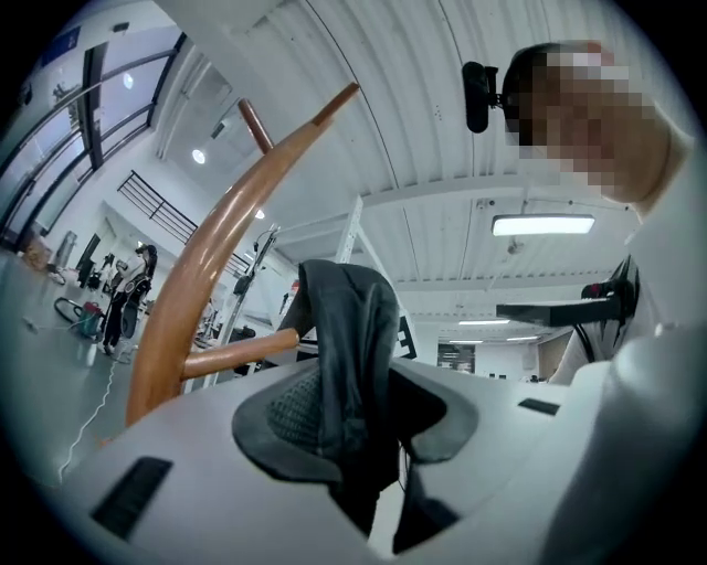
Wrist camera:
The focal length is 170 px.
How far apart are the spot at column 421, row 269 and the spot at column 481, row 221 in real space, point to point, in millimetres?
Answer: Roughly 1277 millimetres.
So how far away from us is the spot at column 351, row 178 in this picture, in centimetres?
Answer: Around 149.1 centimetres.
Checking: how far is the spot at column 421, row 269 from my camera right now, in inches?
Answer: That's 105.9 inches.
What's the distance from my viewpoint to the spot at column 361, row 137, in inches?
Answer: 43.8 inches.
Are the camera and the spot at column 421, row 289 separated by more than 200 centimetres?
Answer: yes
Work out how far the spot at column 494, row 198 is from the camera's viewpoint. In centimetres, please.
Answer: 125.2 centimetres from the camera.
